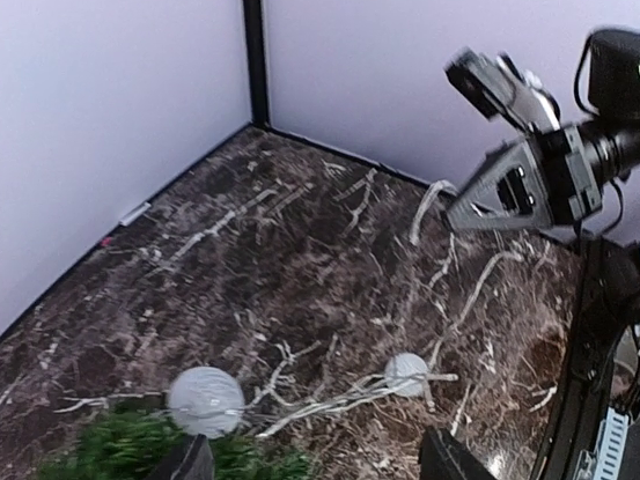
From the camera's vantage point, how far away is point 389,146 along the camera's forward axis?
770 millimetres

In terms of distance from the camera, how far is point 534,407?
418 mm

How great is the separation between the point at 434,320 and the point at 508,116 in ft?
1.039

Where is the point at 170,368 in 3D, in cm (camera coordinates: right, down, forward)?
(-18.7, 16.1, 45.7)

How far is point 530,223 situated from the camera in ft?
0.838

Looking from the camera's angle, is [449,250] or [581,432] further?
[449,250]

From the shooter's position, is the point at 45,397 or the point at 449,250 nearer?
the point at 45,397

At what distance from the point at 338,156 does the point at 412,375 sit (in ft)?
1.459

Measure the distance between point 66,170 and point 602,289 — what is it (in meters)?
0.791

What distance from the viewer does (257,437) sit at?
0.403 metres

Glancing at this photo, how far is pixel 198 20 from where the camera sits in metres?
0.617

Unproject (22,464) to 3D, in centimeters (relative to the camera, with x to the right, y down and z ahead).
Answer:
(-37.1, 28.2, 34.2)

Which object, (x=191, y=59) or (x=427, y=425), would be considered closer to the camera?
(x=427, y=425)

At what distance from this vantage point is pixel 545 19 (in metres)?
0.452

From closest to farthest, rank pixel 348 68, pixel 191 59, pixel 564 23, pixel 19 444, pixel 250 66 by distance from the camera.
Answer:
pixel 19 444
pixel 564 23
pixel 191 59
pixel 348 68
pixel 250 66

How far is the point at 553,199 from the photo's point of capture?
0.248m

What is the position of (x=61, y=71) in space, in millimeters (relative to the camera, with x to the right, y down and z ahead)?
(-361, -239, 441)

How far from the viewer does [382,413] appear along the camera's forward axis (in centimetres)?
42.5

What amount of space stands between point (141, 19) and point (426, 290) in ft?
1.976

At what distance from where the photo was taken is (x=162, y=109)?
2.103 feet

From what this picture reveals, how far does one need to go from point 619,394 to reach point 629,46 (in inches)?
17.91

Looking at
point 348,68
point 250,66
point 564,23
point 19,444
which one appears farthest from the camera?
point 250,66

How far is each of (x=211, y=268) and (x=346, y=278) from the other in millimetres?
197
